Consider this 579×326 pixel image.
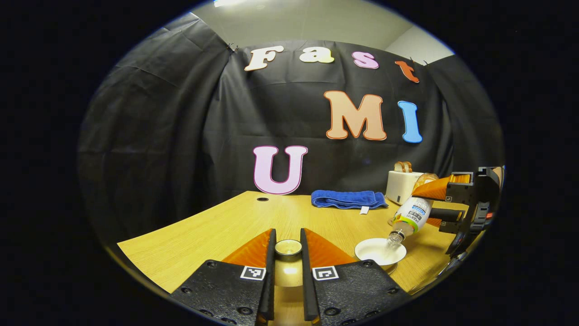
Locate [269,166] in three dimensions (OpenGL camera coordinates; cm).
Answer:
(-10.4, -0.7, -75.6)

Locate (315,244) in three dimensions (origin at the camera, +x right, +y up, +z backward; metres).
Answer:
(0.025, -0.083, -0.114)

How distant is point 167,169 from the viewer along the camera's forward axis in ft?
1.561

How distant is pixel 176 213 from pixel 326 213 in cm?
65.9

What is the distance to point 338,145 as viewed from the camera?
2.305 feet

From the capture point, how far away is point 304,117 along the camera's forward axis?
72.8 centimetres

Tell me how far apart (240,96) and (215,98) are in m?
0.165

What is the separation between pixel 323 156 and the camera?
28.24 inches

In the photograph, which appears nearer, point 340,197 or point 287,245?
point 287,245

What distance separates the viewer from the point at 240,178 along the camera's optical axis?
776 mm

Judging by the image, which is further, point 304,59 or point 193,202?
point 304,59

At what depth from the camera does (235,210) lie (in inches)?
17.33

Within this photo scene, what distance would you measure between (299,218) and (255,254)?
1.125 ft

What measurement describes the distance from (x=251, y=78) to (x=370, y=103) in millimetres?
760

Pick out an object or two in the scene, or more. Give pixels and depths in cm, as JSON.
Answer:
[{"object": "round yellow teacup lid", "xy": [288, 248], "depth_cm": 11.1}]

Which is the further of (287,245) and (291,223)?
(291,223)

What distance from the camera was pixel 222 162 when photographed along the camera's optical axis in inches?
28.90

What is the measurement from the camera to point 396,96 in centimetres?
59.1
